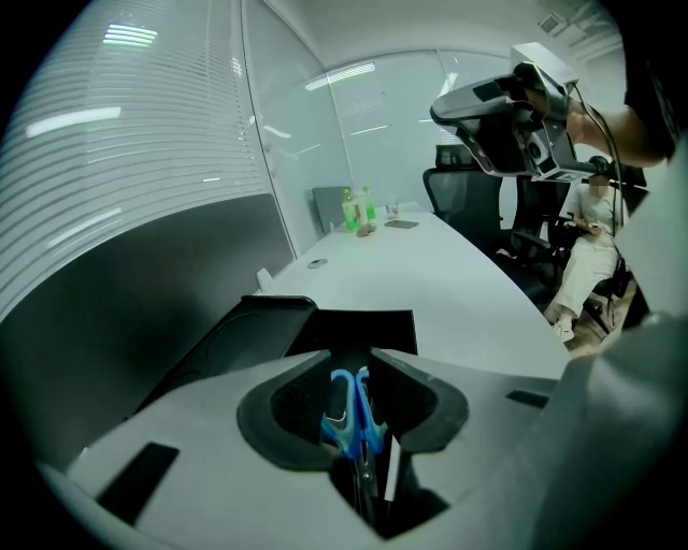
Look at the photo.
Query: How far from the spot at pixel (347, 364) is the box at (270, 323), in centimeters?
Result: 10.9 cm
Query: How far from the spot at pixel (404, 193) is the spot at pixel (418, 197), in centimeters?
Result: 14.5 cm
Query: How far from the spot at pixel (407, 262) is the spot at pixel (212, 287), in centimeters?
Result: 45.3 cm
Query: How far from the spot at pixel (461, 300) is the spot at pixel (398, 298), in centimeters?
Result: 11.0 cm
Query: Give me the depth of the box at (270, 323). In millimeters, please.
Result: 182 mm
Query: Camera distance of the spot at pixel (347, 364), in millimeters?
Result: 187 mm
